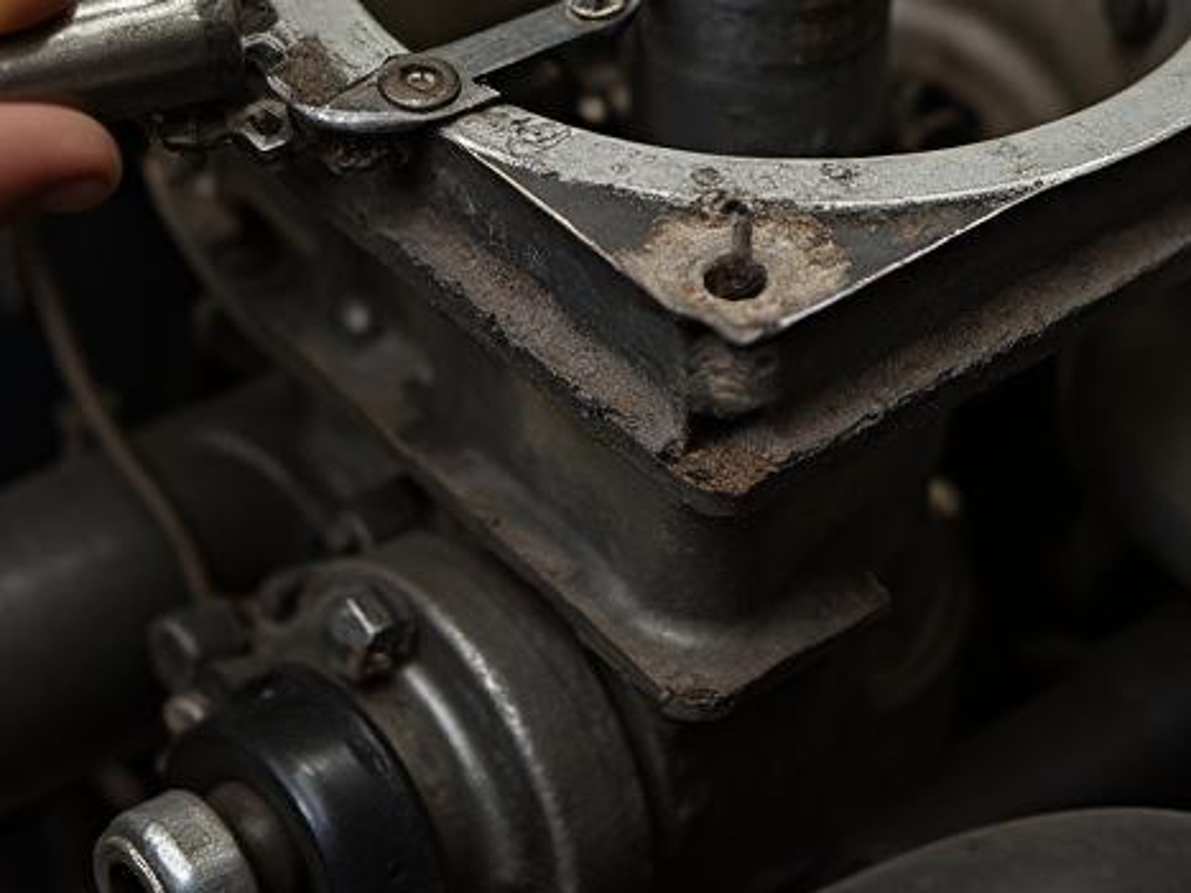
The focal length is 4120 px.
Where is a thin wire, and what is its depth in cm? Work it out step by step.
Position in the image: (98, 406)
Endpoints: (8, 230), (205, 595)
Size in the image = sqrt((205 - 8)**2 + (595 - 230)**2) = 415 px
Actual size ~ 6.2 cm
Distance = focal length * actual size / size in the image = 4120 * 6.2 / 415 = 61.6 cm
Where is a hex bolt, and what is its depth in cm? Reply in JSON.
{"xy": [182, 889], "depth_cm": 53.2}
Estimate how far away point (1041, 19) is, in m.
0.62
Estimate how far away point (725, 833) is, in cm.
56.9
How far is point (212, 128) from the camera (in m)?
0.55
